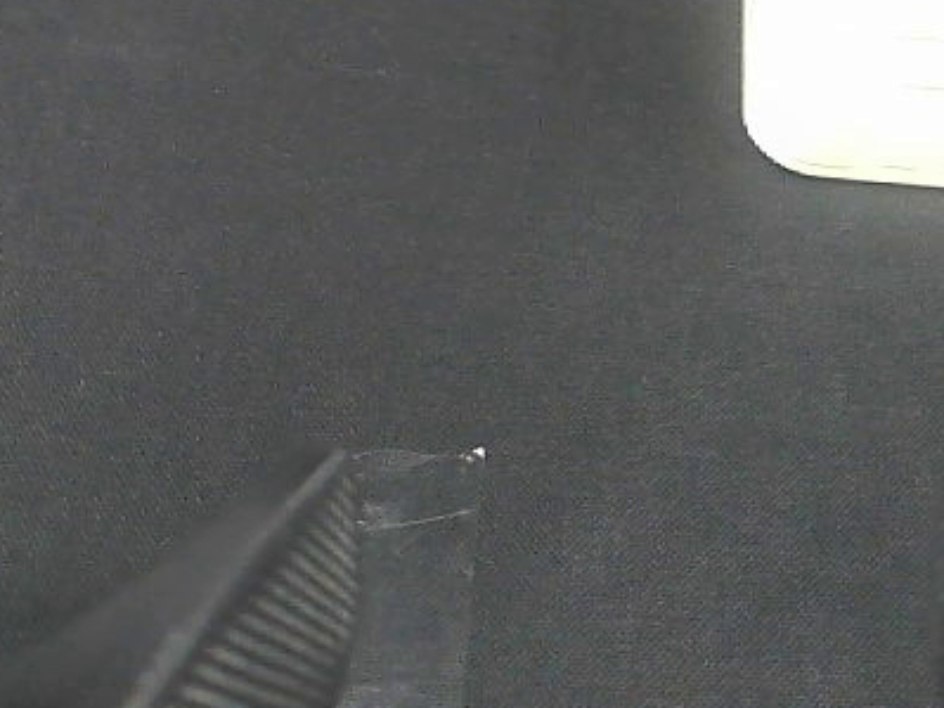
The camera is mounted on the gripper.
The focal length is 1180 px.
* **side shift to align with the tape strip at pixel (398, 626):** left by 3 inches
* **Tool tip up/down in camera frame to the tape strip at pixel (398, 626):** down
